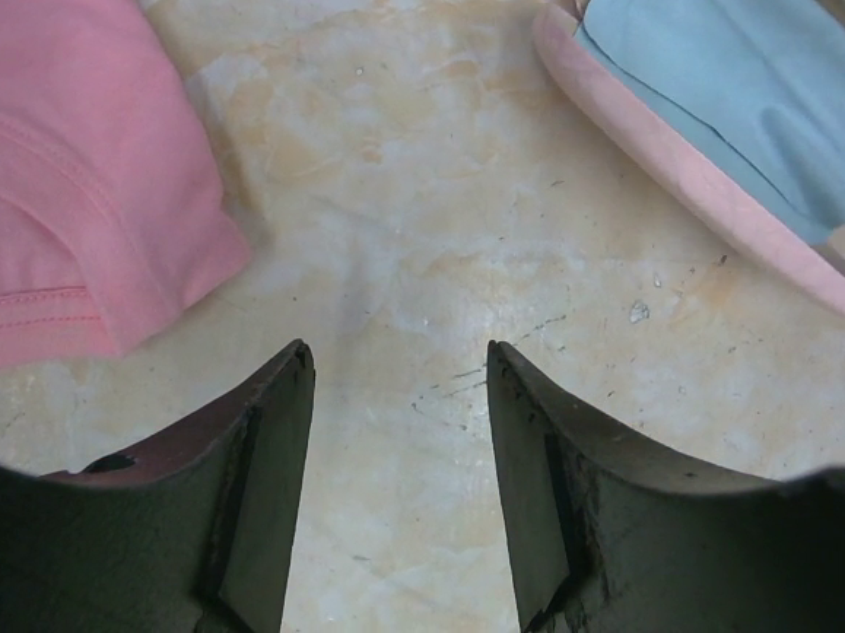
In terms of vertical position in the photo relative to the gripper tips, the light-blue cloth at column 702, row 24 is further up.
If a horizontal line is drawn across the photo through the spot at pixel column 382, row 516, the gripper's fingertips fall above it.
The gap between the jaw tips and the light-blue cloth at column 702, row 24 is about 163 mm.
